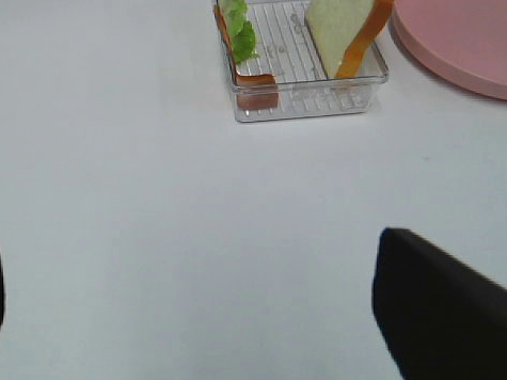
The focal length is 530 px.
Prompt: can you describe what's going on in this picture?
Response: it's a view down onto a pale, mostly empty surface. near the top there's a clear container with some green, orange-brown and yellowish food-like items in it, and a pink round thing is partly visible in the top right corner. dark shapes, probably parts of the gripper, poke in at the left edge and the lower right.

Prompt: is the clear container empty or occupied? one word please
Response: occupied

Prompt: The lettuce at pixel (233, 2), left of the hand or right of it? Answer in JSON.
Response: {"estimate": "right"}

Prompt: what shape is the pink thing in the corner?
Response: it looks round, with a curved edge.

